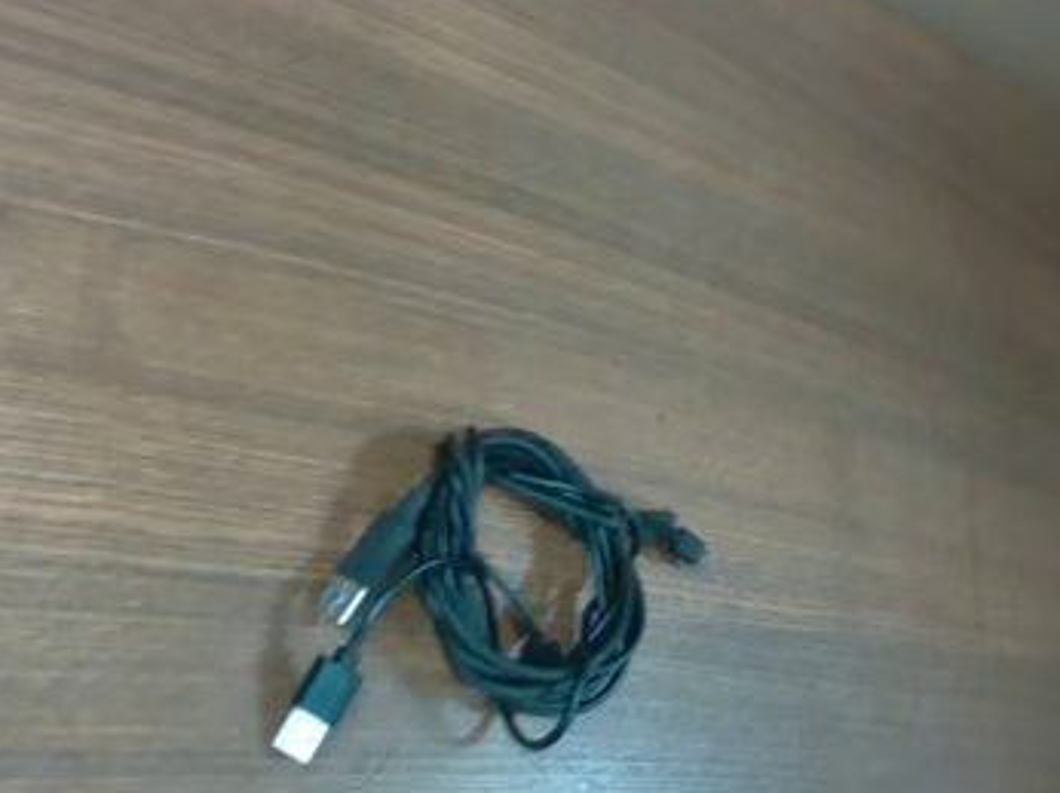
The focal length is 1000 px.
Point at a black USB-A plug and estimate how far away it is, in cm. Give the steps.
Position in the image: (329, 687)
Endpoints: (286, 751), (352, 652)
Size in the image = √((352 − 286)² + (751 − 652)²) = 119 px
Real size ≈ 3.4 cm
Depth = focal length × real size ÷ size in the image = 1000 × 3.4 ÷ 119 = 28.6 cm
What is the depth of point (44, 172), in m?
0.29
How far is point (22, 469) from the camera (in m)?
0.27
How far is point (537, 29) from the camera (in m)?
0.42
